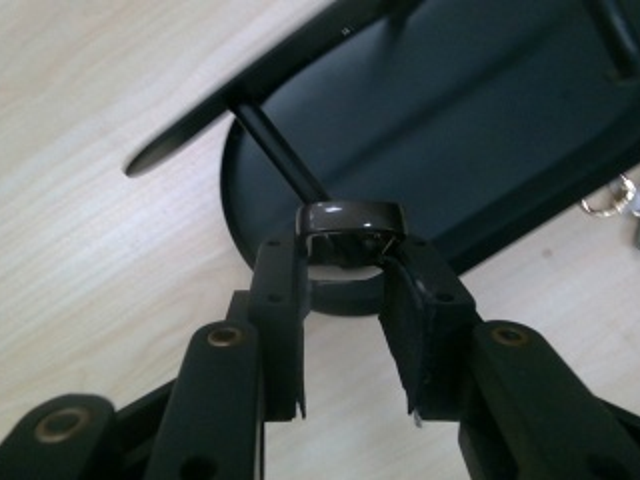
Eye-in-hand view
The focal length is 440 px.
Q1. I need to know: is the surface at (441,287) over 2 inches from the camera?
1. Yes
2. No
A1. 1

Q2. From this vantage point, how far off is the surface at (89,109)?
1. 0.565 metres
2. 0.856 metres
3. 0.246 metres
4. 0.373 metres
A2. 3

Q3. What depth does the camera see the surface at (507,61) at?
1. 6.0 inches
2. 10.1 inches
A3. 2

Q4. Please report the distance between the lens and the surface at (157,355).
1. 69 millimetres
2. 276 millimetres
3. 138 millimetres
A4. 2

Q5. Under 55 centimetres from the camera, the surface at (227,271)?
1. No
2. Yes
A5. 2

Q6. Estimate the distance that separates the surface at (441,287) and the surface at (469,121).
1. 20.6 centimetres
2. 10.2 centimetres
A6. 1

